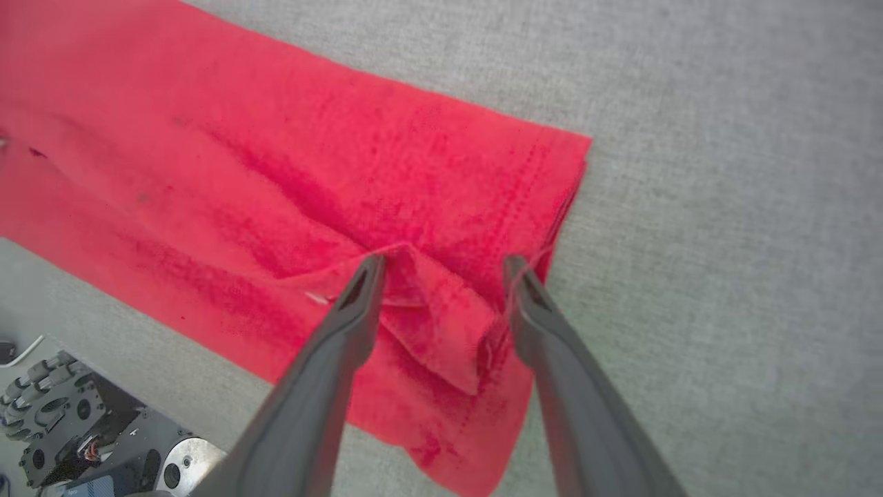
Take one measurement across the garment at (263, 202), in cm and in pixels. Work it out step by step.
Physical size ≈ 13.9 cm
Edges: (215, 350), (312, 55)
Size in pixels = √((312 - 215)² + (350 - 55)²) = 311 px
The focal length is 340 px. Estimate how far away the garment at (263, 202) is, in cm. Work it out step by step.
Depth = focal length × physical size / size in pixels = 340 × 13.9 / 311 = 15.2 cm
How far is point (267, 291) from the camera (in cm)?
14.3
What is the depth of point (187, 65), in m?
0.15
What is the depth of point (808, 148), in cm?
10.9
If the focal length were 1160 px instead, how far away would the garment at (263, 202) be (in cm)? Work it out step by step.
Depth = focal length × physical size / size in pixels = 1160 × 13.9 / 311 = 51.8 cm
